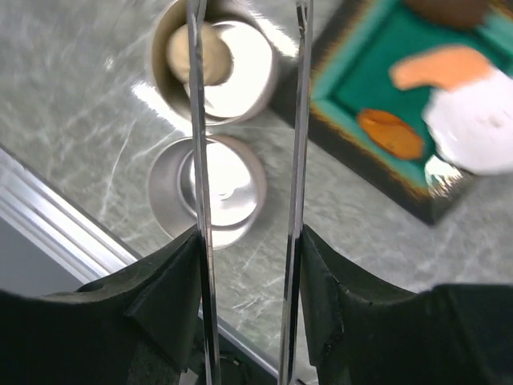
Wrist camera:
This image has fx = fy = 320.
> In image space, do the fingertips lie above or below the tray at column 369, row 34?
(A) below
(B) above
(A)
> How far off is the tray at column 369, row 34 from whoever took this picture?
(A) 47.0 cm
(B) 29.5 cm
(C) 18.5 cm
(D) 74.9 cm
(B)
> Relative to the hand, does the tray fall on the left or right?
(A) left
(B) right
(B)
